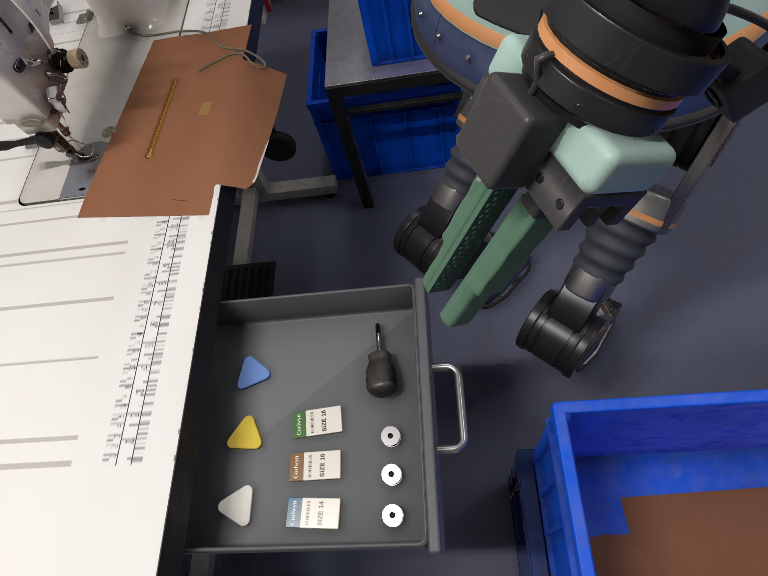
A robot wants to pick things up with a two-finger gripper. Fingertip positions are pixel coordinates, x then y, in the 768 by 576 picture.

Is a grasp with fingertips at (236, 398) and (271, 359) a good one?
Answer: Yes

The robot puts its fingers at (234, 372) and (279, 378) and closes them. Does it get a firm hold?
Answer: Yes

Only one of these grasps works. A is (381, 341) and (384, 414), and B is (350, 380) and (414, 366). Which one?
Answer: A

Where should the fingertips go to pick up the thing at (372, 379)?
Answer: [[360, 379], [406, 374]]

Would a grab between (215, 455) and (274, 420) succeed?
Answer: Yes

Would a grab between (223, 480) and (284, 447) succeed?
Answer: No

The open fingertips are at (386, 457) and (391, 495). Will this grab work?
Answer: Yes

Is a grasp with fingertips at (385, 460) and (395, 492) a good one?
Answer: Yes

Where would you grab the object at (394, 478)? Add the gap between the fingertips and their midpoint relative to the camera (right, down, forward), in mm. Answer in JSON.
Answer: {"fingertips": [[391, 456], [395, 494]], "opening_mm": 38, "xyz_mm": [10, 200, 559]}

